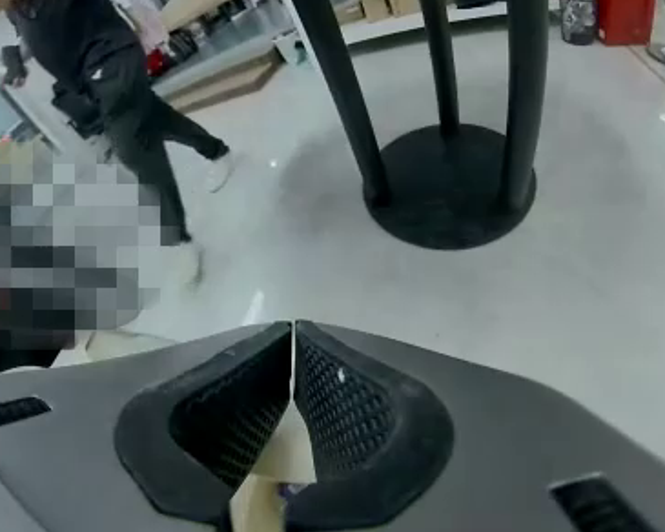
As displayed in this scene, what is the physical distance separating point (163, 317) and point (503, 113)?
5.150 feet

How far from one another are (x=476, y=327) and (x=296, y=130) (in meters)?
1.23

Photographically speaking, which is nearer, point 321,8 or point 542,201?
point 321,8

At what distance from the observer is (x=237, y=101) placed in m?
1.88

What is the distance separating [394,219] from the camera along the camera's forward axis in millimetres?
860

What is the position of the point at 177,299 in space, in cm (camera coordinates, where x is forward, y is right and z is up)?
(99.7, -59.9, -15.8)

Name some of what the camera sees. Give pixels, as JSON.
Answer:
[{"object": "bin", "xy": [259, 512]}]

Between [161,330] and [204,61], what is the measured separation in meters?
2.96

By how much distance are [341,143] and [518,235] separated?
802mm

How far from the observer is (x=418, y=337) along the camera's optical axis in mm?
689

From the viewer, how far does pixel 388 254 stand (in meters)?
0.82

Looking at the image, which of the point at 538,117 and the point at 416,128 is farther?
the point at 416,128

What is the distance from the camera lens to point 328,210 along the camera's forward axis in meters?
0.98

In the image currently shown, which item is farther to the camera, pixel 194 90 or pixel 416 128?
pixel 194 90

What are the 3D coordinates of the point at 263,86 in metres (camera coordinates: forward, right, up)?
(1.853, -0.542, 1.449)

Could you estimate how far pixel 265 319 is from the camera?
84.9 centimetres

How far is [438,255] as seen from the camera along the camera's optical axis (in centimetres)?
76.9

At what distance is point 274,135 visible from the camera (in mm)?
1373
